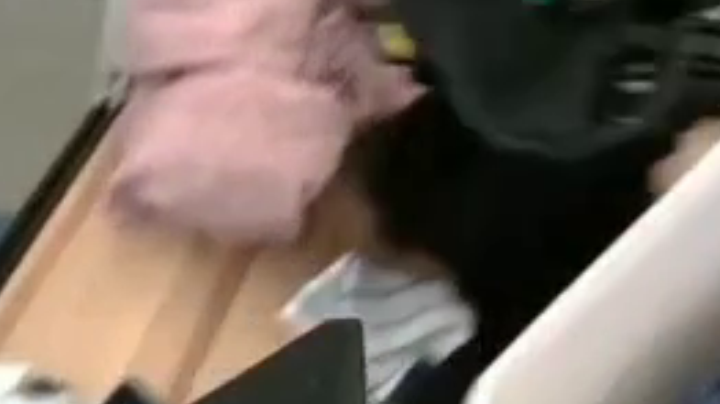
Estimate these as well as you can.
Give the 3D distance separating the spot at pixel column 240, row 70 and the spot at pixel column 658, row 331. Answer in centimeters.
29.1
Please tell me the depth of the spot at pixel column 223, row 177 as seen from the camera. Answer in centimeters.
51.8
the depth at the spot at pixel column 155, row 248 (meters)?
0.595
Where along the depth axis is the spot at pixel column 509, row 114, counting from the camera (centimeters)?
33.6
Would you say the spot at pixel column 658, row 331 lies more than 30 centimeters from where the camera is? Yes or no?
yes
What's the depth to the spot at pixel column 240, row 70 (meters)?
0.535
